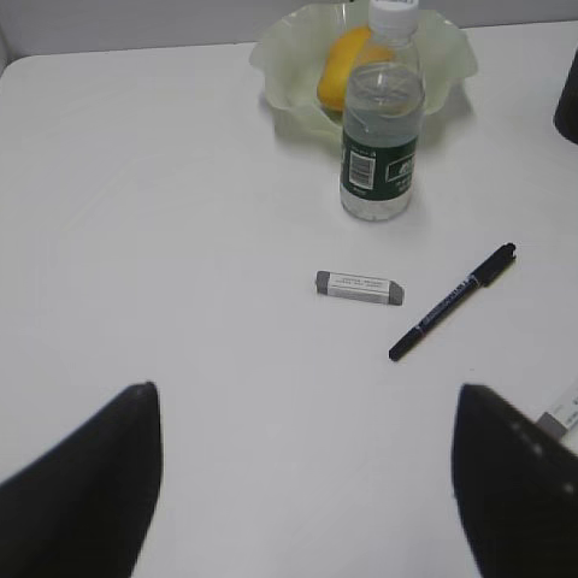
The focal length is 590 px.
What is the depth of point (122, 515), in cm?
9.8
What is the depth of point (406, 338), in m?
0.408
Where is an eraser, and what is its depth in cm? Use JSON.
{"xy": [372, 289], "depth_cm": 43.4}
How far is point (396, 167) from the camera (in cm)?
44.6
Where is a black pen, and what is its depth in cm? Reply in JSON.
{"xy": [488, 271], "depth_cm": 44.2}
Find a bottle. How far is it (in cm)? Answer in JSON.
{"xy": [385, 93], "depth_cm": 40.8}
